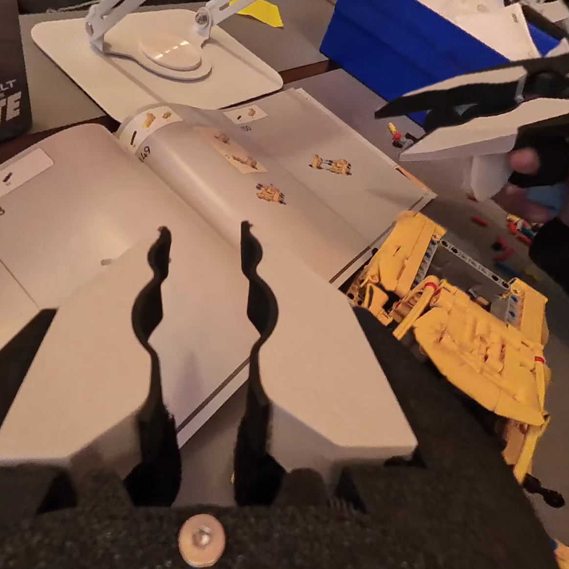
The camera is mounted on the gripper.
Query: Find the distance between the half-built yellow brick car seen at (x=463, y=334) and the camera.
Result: about 8.8 inches
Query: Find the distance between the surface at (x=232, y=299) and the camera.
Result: about 8.5 inches
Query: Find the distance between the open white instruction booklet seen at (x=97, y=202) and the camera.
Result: about 8.5 inches
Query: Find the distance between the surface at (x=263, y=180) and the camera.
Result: about 11.6 inches
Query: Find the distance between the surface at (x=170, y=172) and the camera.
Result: about 10.3 inches
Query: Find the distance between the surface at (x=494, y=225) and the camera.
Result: about 17.5 inches
